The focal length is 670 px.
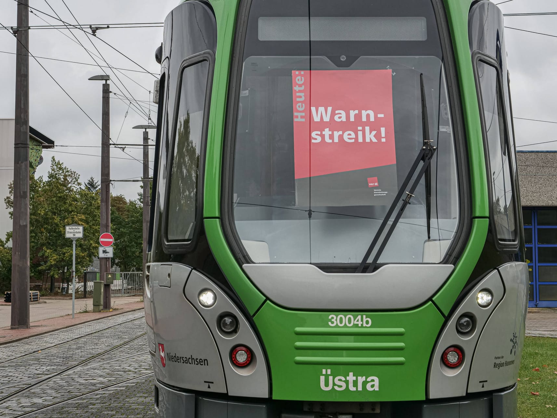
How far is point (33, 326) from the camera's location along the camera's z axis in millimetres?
17195

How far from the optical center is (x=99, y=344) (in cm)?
1263

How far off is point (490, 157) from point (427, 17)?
893 millimetres

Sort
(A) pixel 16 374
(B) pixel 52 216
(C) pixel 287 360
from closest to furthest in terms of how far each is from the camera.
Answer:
(C) pixel 287 360 < (A) pixel 16 374 < (B) pixel 52 216

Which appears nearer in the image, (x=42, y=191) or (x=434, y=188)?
(x=434, y=188)

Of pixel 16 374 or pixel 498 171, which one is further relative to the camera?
pixel 16 374

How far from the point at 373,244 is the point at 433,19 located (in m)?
1.38

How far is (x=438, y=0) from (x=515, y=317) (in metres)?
1.85

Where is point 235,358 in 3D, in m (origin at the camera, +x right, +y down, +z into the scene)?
(-0.22, 0.77, 3.45)

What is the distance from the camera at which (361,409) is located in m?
3.39

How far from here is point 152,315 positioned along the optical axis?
3899 mm

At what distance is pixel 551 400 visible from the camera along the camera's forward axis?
21.6ft

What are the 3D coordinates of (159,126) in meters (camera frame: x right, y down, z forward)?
(-0.80, -0.55, 4.46)

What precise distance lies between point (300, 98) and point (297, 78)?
120 millimetres

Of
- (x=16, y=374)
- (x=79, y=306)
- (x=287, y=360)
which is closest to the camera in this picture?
(x=287, y=360)

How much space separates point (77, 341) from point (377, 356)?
11.2 meters

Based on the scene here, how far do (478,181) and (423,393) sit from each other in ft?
3.83

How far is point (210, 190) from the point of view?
12.0 ft

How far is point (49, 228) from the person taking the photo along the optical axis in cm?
3989

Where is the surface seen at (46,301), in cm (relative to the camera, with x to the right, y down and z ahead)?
(-1163, 465, 3348)

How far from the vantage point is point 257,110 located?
3832mm

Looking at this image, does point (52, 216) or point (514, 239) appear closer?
point (514, 239)

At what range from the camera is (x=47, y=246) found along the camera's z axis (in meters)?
40.1
